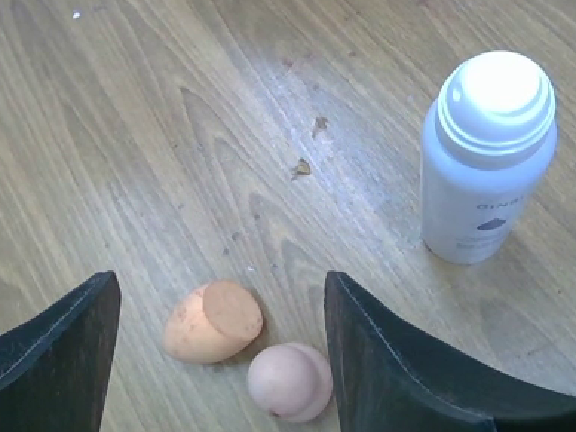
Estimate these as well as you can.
Q1. Scanning upward from the bottom edge of the image, which of the peach egg-shaped sponge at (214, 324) or the white bottle at (487, 147) do you hit last?
A1. the white bottle

Q2. Which vertical edge of the picture, left or right, is furthest from the white bottle at (487, 147)?
A2. left

Q3. In 'from the camera, the peach egg-shaped sponge is on the ___ of the white bottle at (487, 147)', which option is incorrect, left or right?
A3. right

